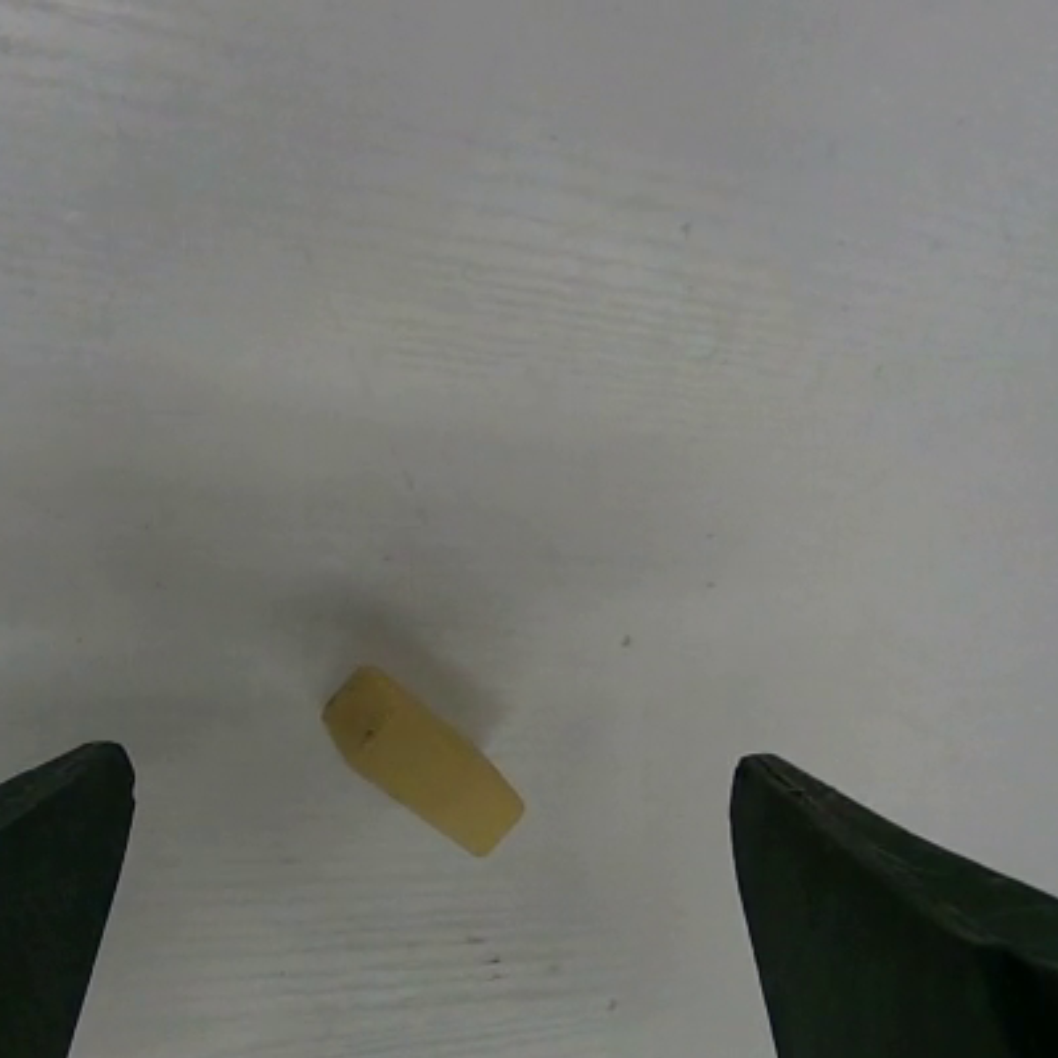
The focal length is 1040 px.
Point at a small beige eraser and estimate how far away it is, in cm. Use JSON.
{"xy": [421, 760], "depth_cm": 16.7}
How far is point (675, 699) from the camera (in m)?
0.21
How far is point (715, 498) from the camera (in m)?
0.19
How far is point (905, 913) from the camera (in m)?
0.09
